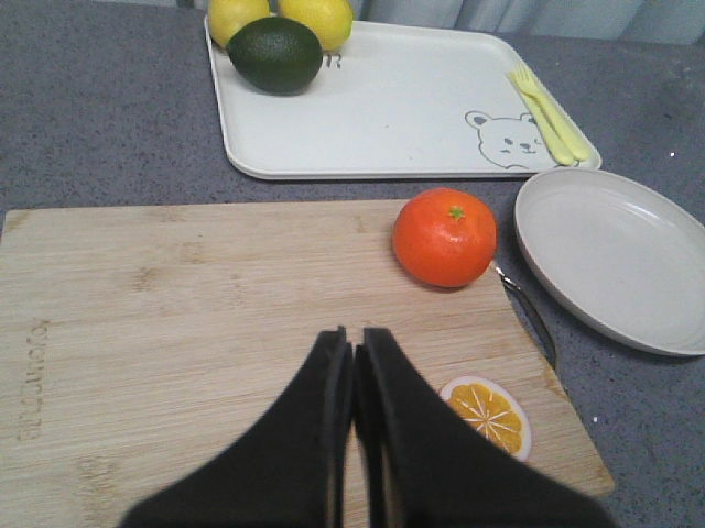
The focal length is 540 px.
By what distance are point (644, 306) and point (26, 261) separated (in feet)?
1.460

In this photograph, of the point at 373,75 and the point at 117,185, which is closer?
the point at 117,185

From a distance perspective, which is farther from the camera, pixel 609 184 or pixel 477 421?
pixel 609 184

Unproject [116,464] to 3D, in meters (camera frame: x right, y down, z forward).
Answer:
(-0.113, 0.106, 0.261)

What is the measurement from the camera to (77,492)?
250 mm

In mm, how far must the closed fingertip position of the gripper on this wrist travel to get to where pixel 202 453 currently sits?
189

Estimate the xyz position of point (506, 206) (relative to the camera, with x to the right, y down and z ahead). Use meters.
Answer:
(0.138, -0.032, 0.492)

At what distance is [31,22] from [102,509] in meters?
0.440

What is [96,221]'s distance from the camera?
34.8 cm

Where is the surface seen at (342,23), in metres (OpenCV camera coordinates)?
(-0.011, -0.216, 0.540)

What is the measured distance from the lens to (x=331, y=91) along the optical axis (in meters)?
0.532

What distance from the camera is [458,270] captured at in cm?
35.8

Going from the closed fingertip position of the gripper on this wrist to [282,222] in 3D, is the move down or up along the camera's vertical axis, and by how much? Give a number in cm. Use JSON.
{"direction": "up", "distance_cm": 4.6}

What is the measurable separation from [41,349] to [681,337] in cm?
44.2

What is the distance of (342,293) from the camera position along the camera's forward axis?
0.362 m

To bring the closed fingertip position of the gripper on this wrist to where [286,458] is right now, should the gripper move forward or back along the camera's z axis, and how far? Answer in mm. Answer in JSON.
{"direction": "back", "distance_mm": 50}

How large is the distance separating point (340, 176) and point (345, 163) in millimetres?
26

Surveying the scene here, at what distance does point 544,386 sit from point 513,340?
1.39 inches

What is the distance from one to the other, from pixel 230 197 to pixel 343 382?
0.336 meters

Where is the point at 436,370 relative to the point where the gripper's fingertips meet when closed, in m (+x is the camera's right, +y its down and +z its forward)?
(0.053, 0.047, 0.223)

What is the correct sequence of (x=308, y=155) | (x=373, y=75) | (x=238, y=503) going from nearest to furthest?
(x=238, y=503) < (x=308, y=155) < (x=373, y=75)

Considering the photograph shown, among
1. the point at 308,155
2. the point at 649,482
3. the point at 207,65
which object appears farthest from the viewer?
the point at 207,65

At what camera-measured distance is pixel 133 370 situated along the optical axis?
0.961 ft

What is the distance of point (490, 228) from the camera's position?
370 millimetres

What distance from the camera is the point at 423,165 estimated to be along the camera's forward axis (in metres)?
0.494

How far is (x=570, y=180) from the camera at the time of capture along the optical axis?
512 mm

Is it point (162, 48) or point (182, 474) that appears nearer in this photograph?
point (182, 474)
